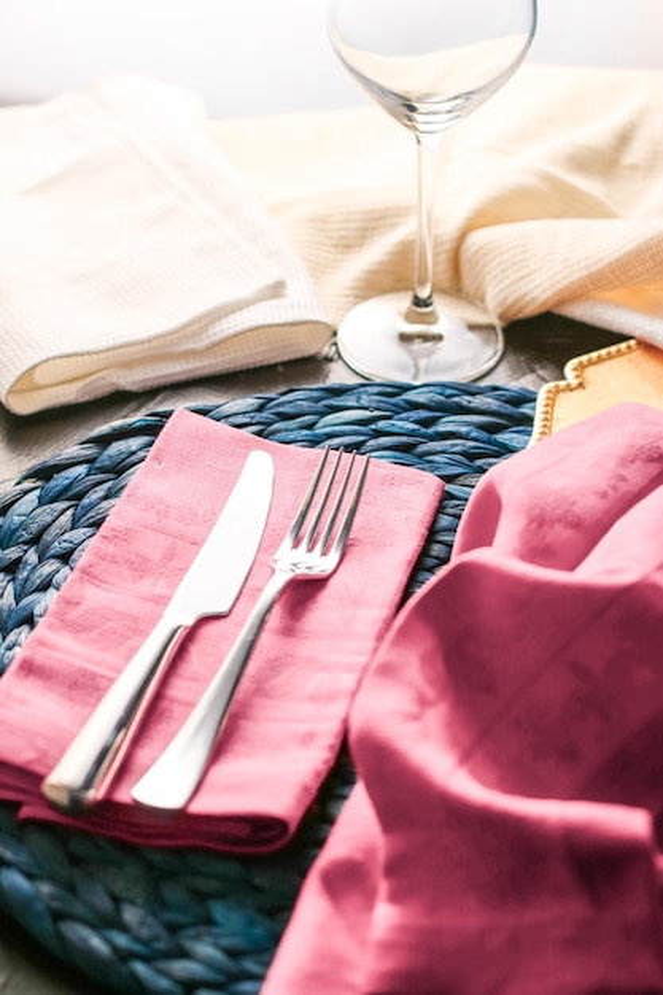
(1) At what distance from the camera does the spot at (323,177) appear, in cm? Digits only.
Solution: 114.2
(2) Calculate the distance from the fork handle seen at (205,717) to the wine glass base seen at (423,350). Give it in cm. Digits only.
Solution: 32.1
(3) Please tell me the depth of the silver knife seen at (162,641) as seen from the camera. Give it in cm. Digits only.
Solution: 76.2
